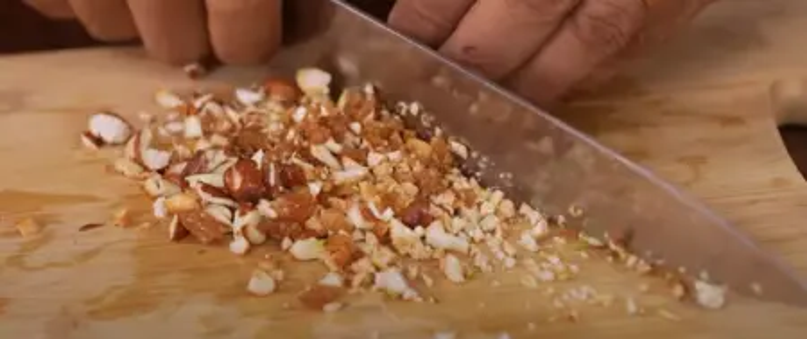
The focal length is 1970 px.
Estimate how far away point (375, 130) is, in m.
0.501
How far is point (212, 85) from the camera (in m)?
0.521
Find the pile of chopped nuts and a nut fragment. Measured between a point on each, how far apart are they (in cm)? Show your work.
Pile of chopped nuts: pixel (323, 187), depth: about 48.8 cm
Nut fragment: pixel (203, 226), depth: about 47.6 cm
Gap across the image: about 3.0 cm
Depth gap = 48.8 - 47.6 = 1.2 cm
Total distance = sqrt(gap across the image^2 + depth gap^2) = sqrt(3.0^2 + 1.2^2) = 3.2 cm
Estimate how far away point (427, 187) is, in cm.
48.9
